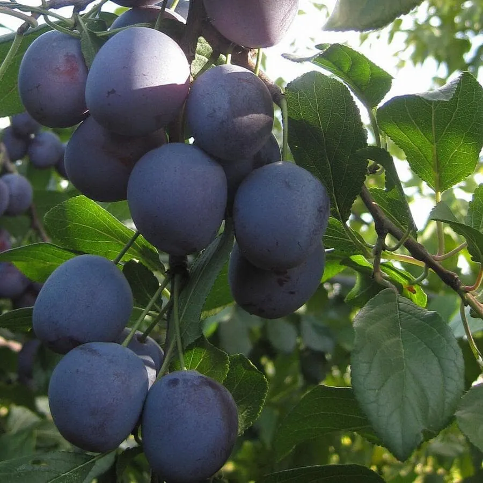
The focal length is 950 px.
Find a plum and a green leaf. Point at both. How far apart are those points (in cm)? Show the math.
Plum: at (177, 197), depth ≈ 31.7 cm
Green leaf: at (405, 371), depth ≈ 32.2 cm
Offset in the image plane ≈ 9.6 cm
Depth offset = 32.2 - 31.7 = 0.5 cm
Straight-line distance = sqrt(offset in the image plane^2 + depth offset^2) = sqrt(9.6^2 + 0.5^2) = 9.6 cm
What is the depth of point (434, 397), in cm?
31.8
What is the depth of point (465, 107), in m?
0.358
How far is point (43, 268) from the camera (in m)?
0.420
